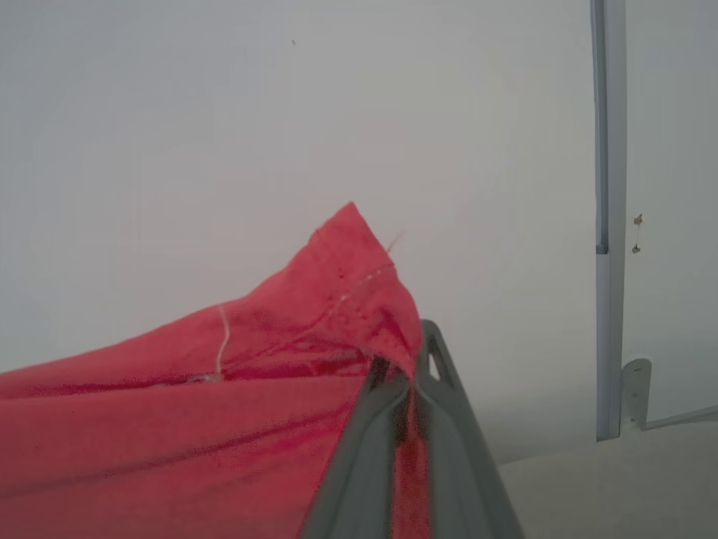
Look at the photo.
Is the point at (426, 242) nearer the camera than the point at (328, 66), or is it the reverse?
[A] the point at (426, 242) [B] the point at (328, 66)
[B]
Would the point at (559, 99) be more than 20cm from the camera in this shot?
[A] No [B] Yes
[B]
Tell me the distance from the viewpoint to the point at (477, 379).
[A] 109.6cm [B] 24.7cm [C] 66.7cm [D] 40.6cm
[D]
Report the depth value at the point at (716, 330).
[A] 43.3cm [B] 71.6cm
[A]
